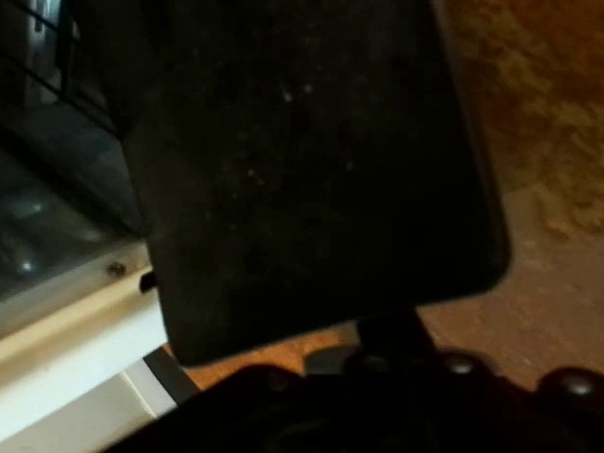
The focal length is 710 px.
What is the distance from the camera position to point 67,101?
0.282 m

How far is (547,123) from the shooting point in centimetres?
21.8

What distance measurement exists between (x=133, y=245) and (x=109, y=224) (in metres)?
0.012

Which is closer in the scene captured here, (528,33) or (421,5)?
(421,5)

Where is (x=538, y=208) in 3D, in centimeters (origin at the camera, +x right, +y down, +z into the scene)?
(7.2, -0.5, 22.8)

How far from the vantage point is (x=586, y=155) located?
0.704 ft

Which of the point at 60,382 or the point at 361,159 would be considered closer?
the point at 361,159

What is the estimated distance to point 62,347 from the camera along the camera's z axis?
0.654 ft

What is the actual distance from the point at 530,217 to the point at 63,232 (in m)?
0.147

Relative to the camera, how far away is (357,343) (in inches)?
5.73

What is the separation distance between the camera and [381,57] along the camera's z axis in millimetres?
138

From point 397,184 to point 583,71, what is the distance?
96 millimetres

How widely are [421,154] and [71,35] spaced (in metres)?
0.175

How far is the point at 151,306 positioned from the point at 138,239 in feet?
0.075

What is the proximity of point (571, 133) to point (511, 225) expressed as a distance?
0.035 m

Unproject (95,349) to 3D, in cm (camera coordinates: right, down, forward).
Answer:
(-6.3, 3.7, 21.1)

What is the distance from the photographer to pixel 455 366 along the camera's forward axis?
12.8 centimetres

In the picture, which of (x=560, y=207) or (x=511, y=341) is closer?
(x=560, y=207)

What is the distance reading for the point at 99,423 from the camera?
1.796 metres

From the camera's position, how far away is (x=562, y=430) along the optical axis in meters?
0.104

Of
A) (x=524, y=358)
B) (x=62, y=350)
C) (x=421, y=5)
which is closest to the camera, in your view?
(x=421, y=5)

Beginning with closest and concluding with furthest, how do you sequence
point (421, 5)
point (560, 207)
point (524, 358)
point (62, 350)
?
point (421, 5) < point (62, 350) < point (560, 207) < point (524, 358)

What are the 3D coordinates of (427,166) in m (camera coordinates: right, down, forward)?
(0.023, -0.011, 0.137)
